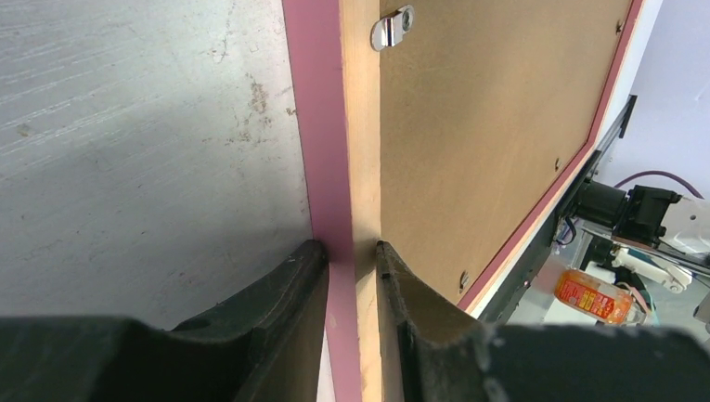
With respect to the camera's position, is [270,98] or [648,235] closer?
[270,98]

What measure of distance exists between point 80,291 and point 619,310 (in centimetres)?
104.8

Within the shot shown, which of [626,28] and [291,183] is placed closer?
[291,183]

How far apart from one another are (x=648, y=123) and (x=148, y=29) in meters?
0.93

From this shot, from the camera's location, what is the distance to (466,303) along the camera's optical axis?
306mm

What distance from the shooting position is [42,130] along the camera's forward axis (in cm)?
7.5

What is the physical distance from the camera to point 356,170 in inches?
4.76

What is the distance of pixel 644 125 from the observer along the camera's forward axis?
2.539 ft

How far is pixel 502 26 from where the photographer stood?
0.19 metres

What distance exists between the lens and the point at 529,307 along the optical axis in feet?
2.37

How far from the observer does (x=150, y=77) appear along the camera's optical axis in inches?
3.38

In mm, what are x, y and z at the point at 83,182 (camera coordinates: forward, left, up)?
(83, 56, 4)

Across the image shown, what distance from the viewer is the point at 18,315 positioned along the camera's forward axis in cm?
8.3

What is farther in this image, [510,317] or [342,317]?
[510,317]

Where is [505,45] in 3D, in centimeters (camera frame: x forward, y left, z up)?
(20.1, -7.6, 7.8)

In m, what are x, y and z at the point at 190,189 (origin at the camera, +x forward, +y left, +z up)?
(0.103, 0.042, 0.003)

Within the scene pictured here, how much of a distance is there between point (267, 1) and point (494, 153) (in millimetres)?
180

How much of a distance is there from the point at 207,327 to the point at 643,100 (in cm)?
92.0

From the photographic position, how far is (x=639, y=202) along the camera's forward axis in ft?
1.80

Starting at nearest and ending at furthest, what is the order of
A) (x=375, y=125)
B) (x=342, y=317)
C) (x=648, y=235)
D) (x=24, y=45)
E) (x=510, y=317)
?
(x=24, y=45) → (x=375, y=125) → (x=342, y=317) → (x=648, y=235) → (x=510, y=317)

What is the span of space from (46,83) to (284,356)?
6.7 cm

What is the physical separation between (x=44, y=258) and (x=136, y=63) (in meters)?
0.04

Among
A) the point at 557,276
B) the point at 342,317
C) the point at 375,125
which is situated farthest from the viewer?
the point at 557,276
